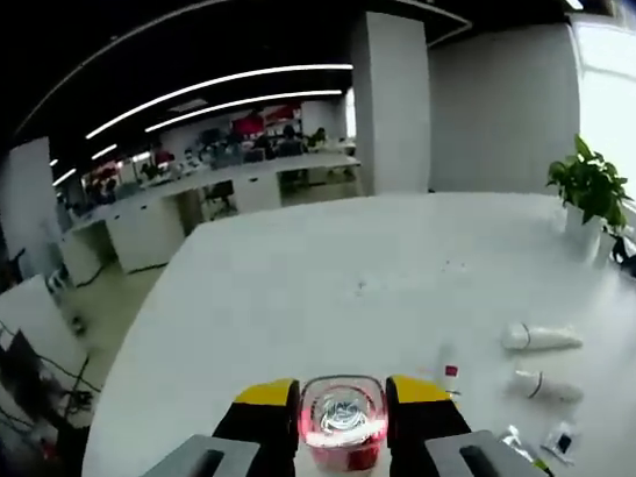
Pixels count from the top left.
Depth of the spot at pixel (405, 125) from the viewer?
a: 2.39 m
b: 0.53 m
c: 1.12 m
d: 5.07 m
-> a
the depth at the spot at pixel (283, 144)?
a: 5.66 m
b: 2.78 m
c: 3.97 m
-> c
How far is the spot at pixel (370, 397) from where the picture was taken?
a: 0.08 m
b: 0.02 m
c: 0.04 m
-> a
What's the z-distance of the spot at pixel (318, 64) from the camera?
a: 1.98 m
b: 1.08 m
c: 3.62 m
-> c
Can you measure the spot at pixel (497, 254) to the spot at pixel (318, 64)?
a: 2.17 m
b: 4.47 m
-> b
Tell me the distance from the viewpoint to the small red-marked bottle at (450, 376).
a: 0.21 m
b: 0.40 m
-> a
